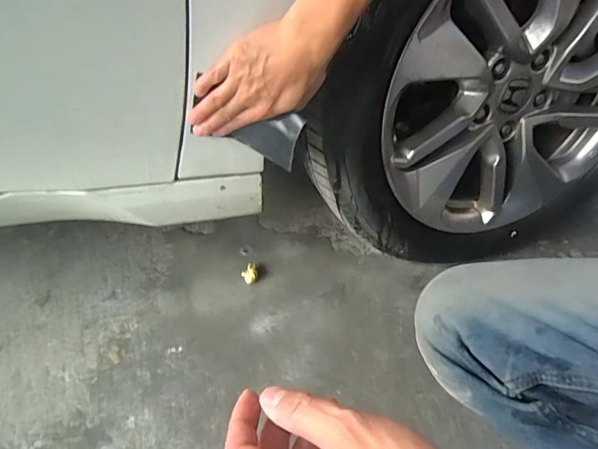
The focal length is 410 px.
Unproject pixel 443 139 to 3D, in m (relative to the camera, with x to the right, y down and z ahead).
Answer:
(0.208, -0.123, 0.595)

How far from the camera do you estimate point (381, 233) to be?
651mm

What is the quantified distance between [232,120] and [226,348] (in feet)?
1.094

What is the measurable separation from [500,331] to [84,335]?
57.7cm

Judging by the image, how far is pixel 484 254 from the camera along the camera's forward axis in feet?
2.479

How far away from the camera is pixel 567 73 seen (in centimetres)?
60.5

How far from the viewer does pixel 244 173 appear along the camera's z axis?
548 mm

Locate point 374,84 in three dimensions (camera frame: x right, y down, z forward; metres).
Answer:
(0.093, -0.173, 0.513)

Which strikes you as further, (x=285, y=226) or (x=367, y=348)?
(x=285, y=226)

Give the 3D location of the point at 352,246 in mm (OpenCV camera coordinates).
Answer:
(104, 42, 800)

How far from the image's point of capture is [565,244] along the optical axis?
2.658ft

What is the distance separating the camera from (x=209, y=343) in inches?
24.26

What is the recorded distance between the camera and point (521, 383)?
1.038ft

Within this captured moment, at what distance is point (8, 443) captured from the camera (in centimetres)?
49.7

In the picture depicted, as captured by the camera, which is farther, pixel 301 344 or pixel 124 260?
pixel 124 260

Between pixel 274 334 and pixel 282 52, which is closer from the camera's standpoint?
pixel 282 52

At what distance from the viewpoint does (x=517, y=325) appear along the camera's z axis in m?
0.329

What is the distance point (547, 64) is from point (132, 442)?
0.757m

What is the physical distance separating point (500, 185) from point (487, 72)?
206mm

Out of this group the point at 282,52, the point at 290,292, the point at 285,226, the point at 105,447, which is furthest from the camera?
the point at 285,226

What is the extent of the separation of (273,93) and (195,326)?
1.265 ft

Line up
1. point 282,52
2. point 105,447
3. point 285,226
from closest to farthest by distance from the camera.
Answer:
point 282,52 → point 105,447 → point 285,226

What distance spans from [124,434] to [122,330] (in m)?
0.170
